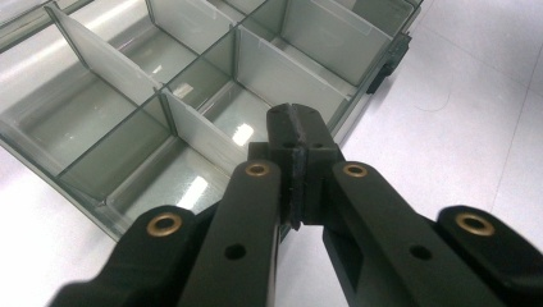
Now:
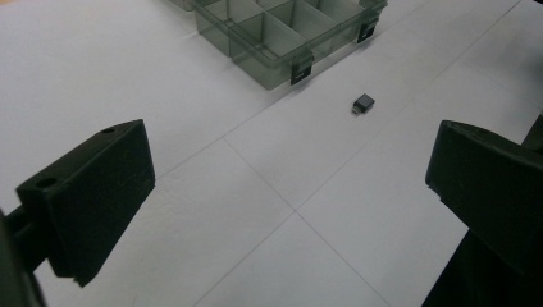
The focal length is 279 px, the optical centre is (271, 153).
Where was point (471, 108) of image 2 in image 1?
out of view
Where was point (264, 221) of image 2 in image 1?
out of view
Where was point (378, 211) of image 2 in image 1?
out of view
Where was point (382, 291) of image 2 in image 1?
out of view
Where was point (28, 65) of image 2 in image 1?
out of view
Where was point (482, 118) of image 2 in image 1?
out of view
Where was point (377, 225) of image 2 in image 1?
out of view
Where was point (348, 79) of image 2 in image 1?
hidden
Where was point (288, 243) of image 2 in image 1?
out of view
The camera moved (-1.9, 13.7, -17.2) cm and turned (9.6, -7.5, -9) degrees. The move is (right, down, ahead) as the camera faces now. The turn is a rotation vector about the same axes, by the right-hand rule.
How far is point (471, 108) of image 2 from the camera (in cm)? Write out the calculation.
In image 1: out of view, so can't triangulate
Depth by eye ~ 30.8 cm
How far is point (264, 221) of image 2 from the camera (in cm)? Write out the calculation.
In image 1: out of view, so can't triangulate
Depth by eye ~ 21.3 cm
